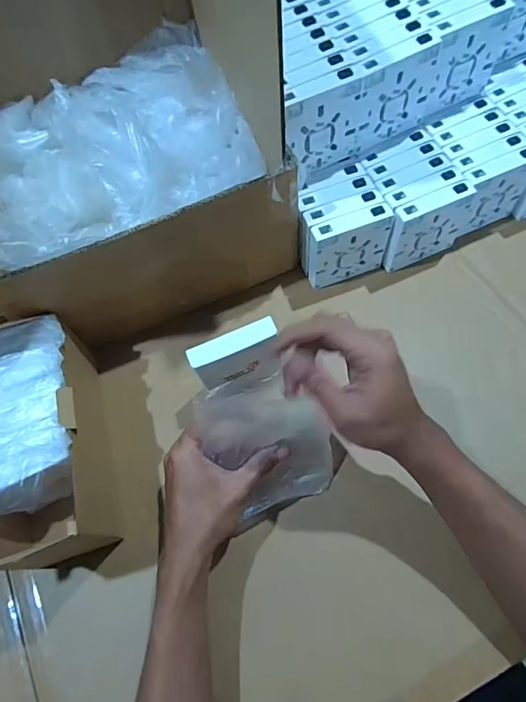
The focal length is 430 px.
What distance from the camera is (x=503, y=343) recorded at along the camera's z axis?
44.1 cm

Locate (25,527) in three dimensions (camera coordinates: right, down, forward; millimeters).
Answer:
(-229, 170, 400)

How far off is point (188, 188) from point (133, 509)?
0.333 m

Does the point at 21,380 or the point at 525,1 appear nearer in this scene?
the point at 21,380

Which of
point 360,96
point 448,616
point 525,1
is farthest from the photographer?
point 525,1

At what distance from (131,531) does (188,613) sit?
0.118 m

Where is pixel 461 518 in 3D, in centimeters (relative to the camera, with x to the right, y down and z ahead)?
(15.1, 12.8, 32.3)

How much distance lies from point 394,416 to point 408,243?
25.5 centimetres

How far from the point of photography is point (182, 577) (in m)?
0.324

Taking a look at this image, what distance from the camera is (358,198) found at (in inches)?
18.15

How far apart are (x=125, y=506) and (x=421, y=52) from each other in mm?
526

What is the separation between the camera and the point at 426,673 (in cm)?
33.2

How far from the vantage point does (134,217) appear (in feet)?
1.366

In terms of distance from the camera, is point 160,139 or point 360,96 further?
point 160,139

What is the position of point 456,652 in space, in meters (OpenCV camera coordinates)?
(0.157, 0.246, 0.340)

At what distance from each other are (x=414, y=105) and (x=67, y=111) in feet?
1.209

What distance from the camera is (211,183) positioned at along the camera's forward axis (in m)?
0.450

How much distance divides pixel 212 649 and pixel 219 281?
380 mm

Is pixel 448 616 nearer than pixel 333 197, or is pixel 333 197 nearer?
pixel 448 616

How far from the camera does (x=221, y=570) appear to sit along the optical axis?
385 millimetres

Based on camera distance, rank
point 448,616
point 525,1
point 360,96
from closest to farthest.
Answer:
point 448,616 → point 360,96 → point 525,1

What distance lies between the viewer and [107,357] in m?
0.486

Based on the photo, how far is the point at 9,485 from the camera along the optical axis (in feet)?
1.112
